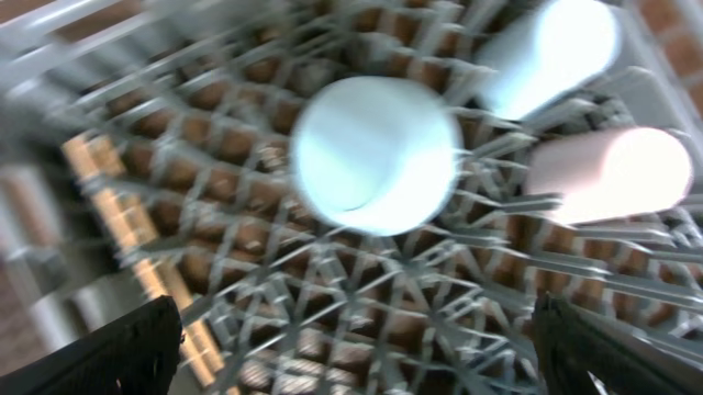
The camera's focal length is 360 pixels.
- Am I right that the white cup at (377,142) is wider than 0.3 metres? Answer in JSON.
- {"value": false}
